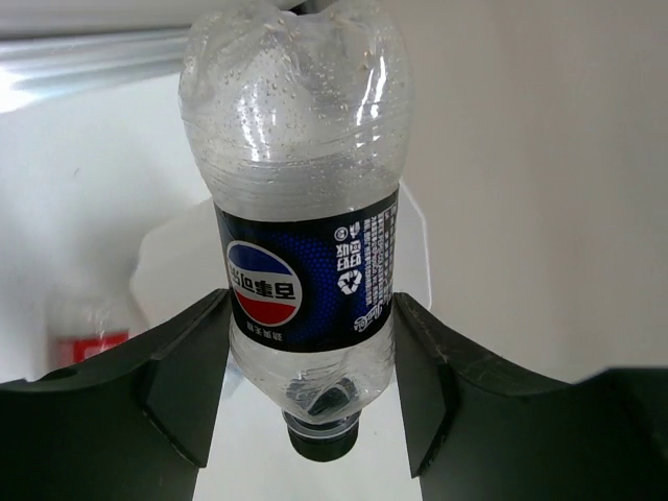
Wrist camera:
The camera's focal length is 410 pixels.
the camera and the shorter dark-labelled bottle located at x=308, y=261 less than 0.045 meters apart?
no
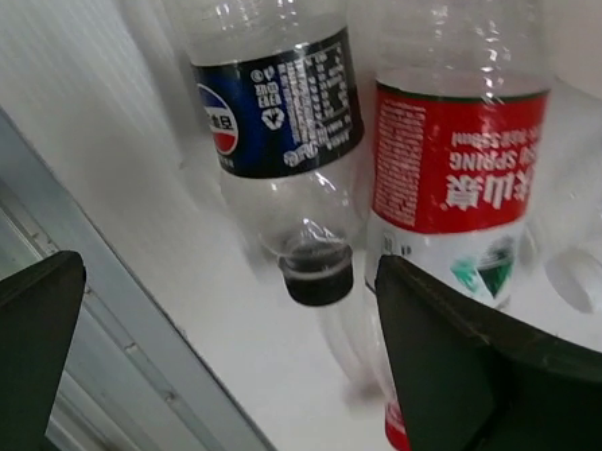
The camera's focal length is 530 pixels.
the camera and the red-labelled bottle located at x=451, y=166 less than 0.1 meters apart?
no
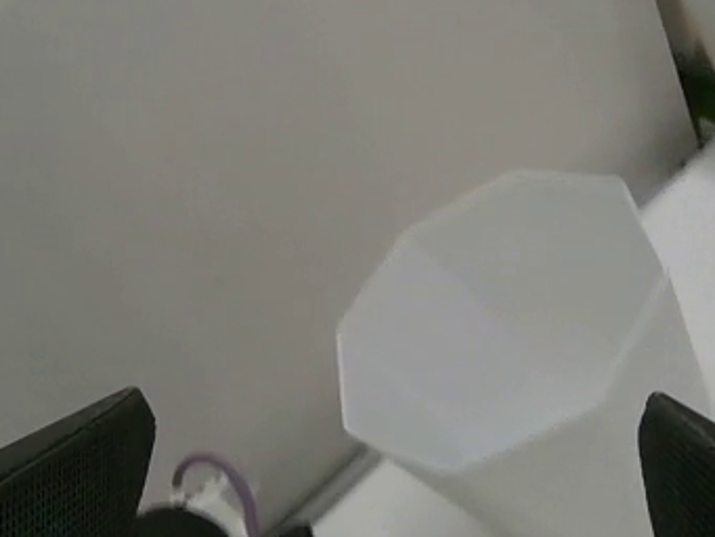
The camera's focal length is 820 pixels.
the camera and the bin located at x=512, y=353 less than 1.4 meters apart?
yes
